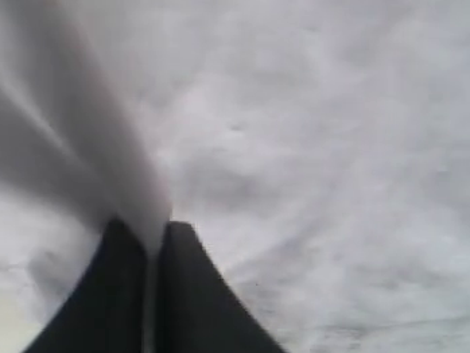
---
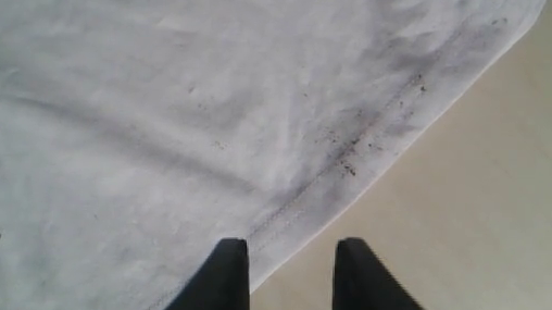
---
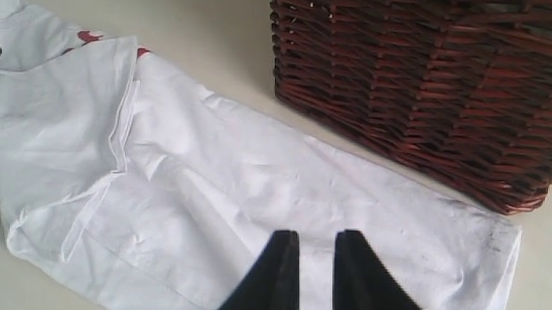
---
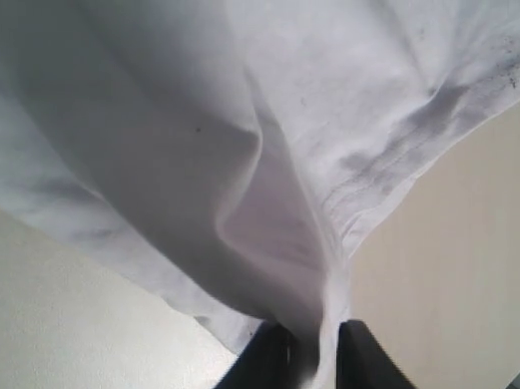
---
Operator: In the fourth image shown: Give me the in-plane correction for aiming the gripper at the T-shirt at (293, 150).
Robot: Left 0.3in / up 1.2in.
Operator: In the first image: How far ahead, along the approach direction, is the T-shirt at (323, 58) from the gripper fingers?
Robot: 2.6in.
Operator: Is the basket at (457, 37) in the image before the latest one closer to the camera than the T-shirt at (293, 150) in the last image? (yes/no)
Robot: No.
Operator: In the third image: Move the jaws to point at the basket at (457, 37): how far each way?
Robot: Right 3.7in / up 0.6in.
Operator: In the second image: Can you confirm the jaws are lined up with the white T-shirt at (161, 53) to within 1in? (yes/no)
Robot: No.
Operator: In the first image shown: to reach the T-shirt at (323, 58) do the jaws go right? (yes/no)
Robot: Yes.
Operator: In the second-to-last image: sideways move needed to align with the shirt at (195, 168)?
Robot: Left 4.3in.
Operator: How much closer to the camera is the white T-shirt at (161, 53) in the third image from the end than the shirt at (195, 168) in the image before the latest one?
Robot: 9.4in.
